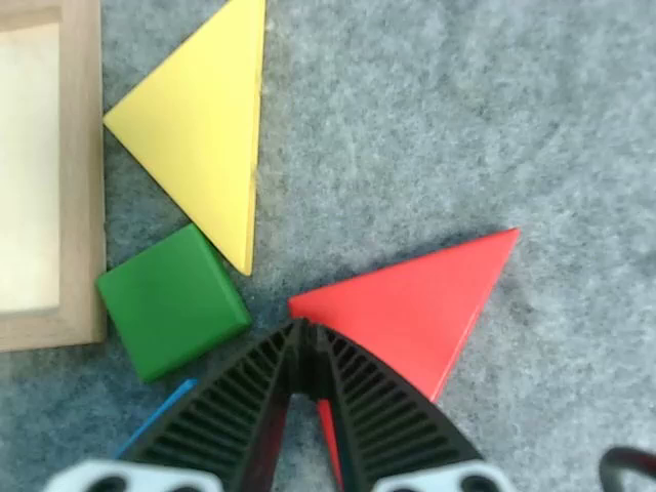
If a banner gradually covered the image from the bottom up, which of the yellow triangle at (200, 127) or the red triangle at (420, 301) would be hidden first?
the red triangle
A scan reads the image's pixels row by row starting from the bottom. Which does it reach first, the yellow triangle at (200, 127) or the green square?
the green square
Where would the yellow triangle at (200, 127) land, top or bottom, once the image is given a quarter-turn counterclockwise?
bottom
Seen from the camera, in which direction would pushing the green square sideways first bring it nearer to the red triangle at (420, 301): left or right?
right
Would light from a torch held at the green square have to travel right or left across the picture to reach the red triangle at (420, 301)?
right
